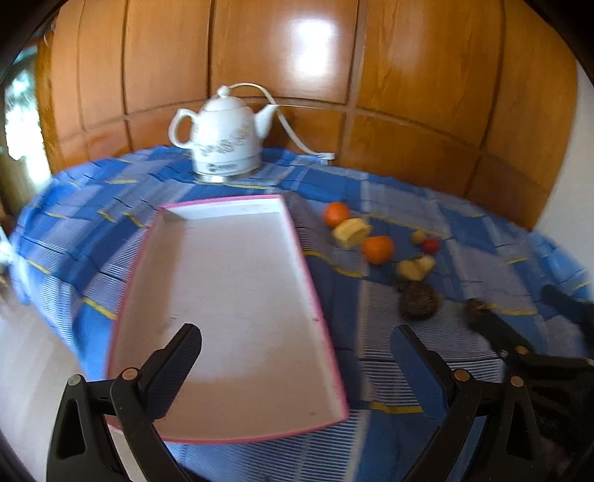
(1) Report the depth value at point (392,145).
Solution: 49.1 cm
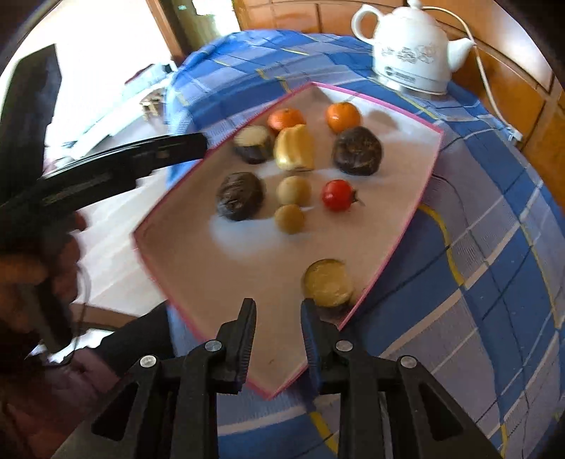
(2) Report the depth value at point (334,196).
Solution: 15.9 cm
